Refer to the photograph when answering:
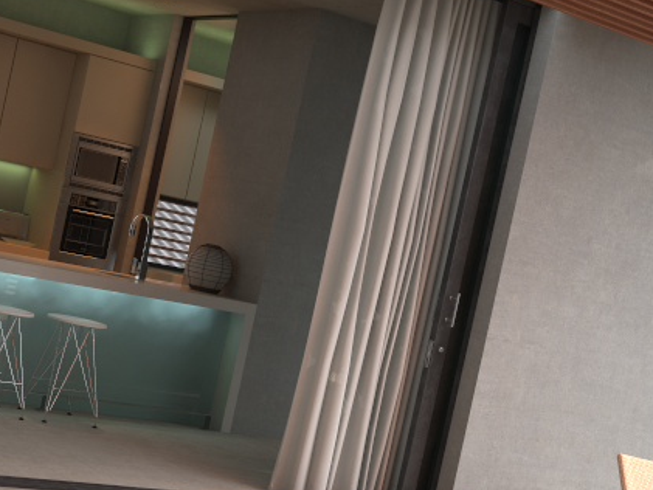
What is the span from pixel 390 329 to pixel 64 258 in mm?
3837

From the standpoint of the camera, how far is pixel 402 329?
7.78 metres

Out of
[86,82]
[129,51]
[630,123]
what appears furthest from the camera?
[129,51]

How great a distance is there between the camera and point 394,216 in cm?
759

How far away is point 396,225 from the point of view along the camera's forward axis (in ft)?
25.1

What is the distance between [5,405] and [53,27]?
3.86m

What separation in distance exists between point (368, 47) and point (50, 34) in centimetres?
251

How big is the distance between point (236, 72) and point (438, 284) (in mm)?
2918

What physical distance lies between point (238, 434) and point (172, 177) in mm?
2885

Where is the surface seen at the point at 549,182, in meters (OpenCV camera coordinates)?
(1.22, -0.35, 7.76)

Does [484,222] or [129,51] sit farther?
[129,51]

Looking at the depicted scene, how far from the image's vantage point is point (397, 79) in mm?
7547

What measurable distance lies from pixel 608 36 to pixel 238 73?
10.0 feet

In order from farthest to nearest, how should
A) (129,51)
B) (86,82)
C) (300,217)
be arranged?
(129,51) → (86,82) → (300,217)

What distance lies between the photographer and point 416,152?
7.64 metres

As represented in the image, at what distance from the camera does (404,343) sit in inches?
305

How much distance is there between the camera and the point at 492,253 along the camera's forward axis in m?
7.70

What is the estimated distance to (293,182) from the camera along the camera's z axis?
9386 mm

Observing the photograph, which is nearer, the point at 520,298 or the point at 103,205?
the point at 520,298

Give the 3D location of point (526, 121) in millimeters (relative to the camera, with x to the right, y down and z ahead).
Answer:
(1079, -672, 7673)

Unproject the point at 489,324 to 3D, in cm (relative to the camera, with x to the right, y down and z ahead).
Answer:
(88, 44, 763)

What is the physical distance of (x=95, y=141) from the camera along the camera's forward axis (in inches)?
422
